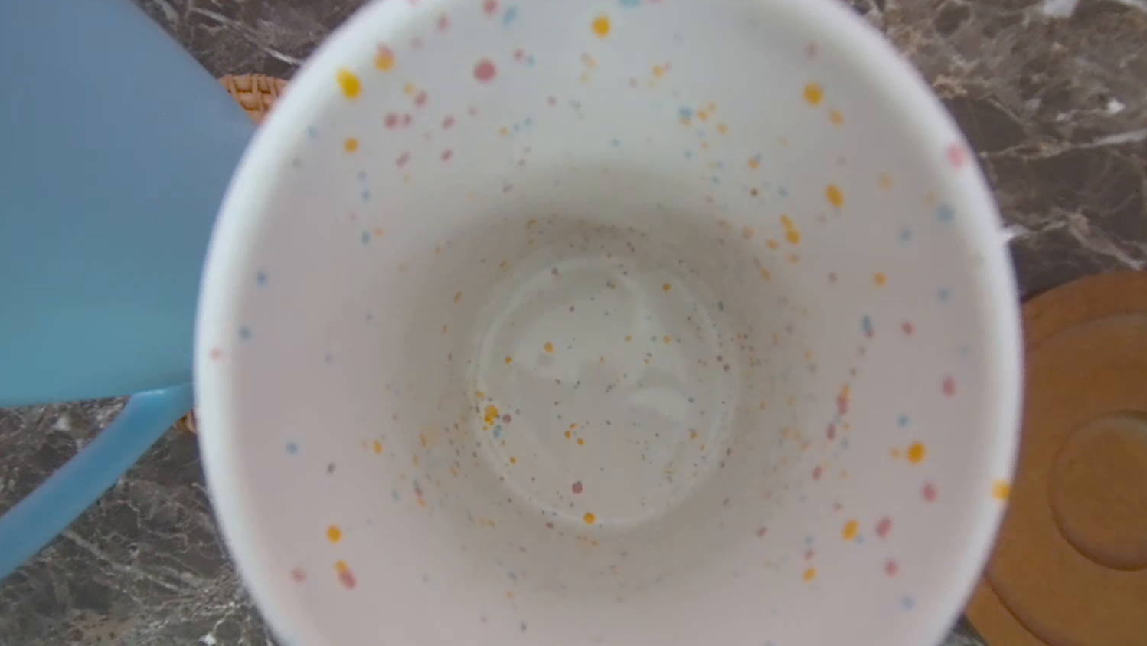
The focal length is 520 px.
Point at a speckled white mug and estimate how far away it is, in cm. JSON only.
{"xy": [607, 326], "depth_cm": 13.7}
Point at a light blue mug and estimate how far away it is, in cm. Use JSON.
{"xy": [56, 141], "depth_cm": 7.1}
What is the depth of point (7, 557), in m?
0.103
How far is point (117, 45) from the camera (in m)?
0.082
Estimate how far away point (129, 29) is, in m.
0.086
